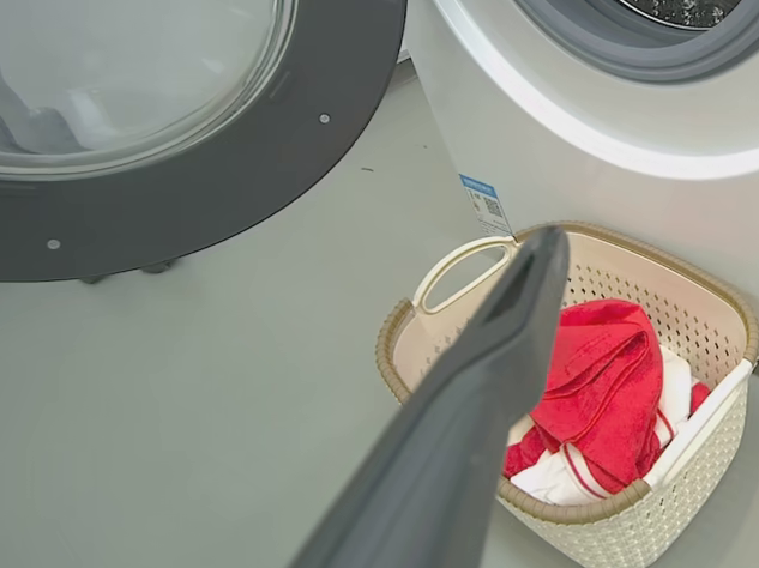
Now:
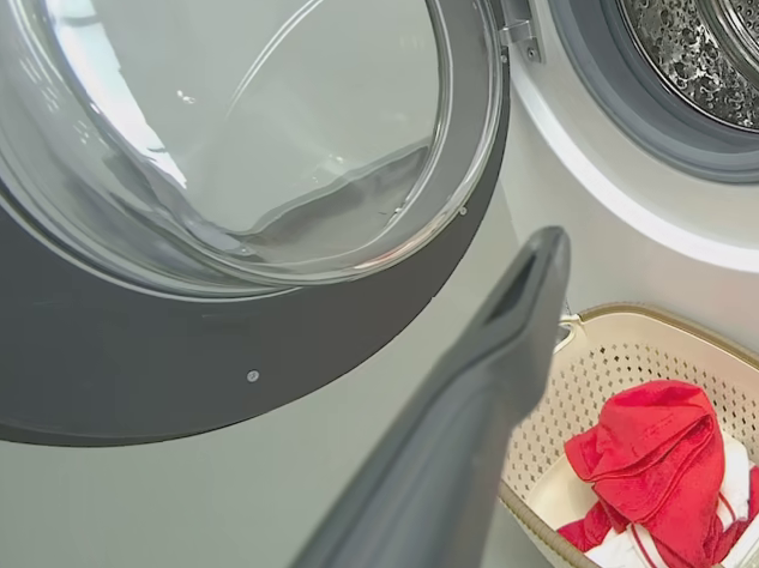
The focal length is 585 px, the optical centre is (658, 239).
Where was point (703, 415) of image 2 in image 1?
[638, 331]
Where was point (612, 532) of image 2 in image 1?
[545, 454]
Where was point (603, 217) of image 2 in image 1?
[531, 129]
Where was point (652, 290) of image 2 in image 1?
[588, 207]
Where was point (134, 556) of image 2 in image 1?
[66, 501]
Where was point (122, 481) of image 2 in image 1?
[54, 427]
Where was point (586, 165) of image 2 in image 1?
[508, 71]
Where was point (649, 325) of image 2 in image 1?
[586, 244]
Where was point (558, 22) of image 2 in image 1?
out of view
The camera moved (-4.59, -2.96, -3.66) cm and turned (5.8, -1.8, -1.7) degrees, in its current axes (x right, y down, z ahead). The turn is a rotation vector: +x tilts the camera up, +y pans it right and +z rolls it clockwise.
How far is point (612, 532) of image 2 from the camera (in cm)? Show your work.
In image 1: (545, 454)
Lens distortion: small
With the camera's turn undone = (545, 454) rotated by (-5.8, 1.8, 1.7) degrees = (552, 519)
Parallax in x = 552 - 612 = -60 px
Pixels from centre = 552 - 658 = -106 px
Depth = (focal length * move right - pixels from centre * move ahead) / parallax = (585 * (-4.59) - (-106) * (-3.66)) / (-60) = (-2685.15 - 387.96) / (-60) = -3073.11 / (-60) = 51.2 cm
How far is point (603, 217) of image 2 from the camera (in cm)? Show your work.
In image 1: (531, 129)
Lens distortion: small
With the camera's turn undone = (531, 129) rotated by (-5.8, 1.8, 1.7) degrees = (554, 186)
Parallax in x = 554 - 603 = -49 px
Pixels from centre = 554 - 658 = -104 px
Depth = (focal length * move right - pixels from centre * move ahead) / parallax = (585 * (-4.59) - (-104) * (-3.66)) / (-49) = (-2685.15 - 380.64) / (-49) = -3065.79 / (-49) = 62.6 cm
